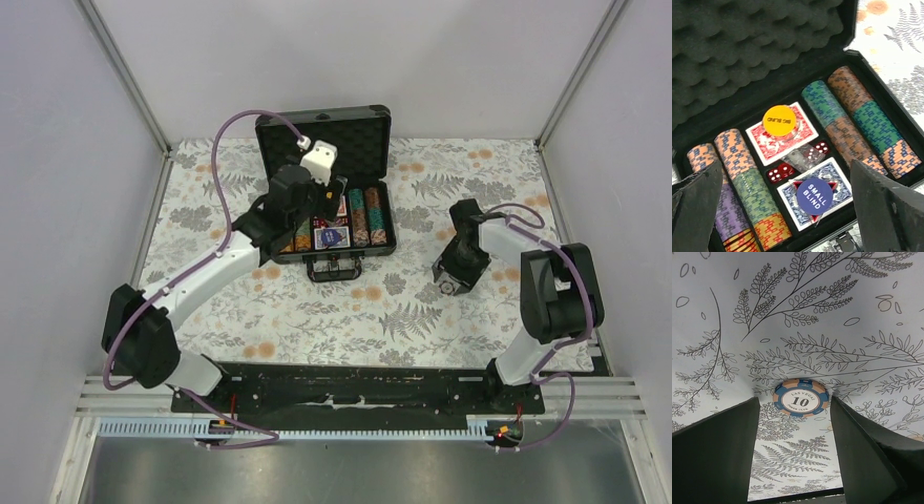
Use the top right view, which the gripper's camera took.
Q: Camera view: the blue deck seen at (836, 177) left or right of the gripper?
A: right
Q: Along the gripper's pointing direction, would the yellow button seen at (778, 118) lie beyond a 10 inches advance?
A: no
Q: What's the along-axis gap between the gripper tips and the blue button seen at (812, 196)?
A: around 2.7 inches
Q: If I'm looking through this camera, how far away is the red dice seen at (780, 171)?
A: around 14.0 inches
